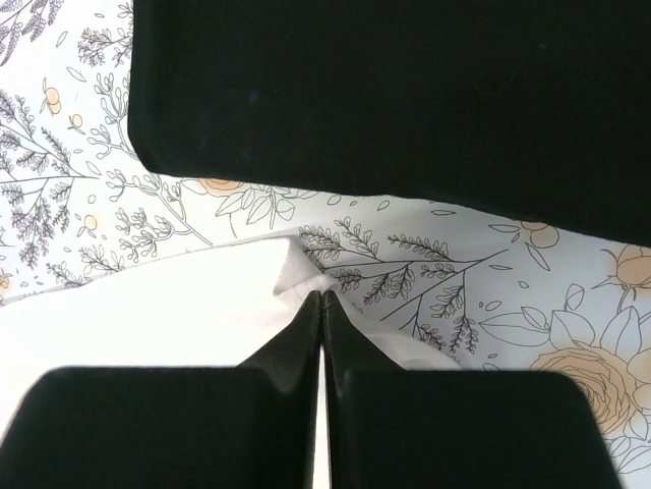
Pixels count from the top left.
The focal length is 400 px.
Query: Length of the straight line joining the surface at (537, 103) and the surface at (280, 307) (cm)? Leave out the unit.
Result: 13.6
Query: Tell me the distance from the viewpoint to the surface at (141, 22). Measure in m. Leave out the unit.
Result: 0.148
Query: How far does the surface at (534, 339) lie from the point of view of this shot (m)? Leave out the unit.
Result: 0.156
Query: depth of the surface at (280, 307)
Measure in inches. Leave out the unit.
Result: 7.7
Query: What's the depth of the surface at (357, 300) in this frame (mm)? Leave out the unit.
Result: 178
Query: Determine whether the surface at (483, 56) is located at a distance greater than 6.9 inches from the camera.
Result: no
